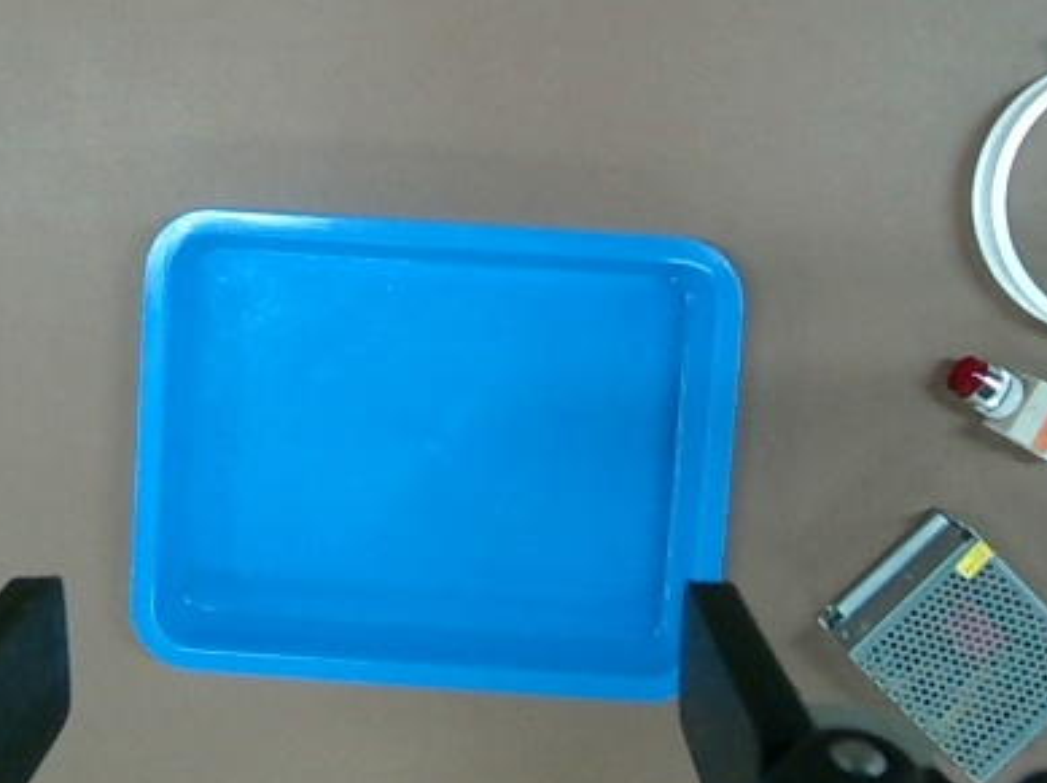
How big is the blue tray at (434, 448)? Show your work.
True span ~ 33.1 cm
Edges: (141, 437), (727, 473)
Span in the image = sqrt((727 - 141)**2 + (473 - 437)**2) = 587 px
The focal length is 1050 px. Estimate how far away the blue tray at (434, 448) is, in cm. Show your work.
Depth = focal length * true span / span in the image = 1050 * 33.1 / 587 = 59.2 cm
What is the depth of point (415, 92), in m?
0.60
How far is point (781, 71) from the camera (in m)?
0.60
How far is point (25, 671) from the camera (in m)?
0.14
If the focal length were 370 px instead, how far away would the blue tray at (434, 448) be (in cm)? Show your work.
Depth = focal length * true span / span in the image = 370 * 33.1 / 587 = 20.9 cm
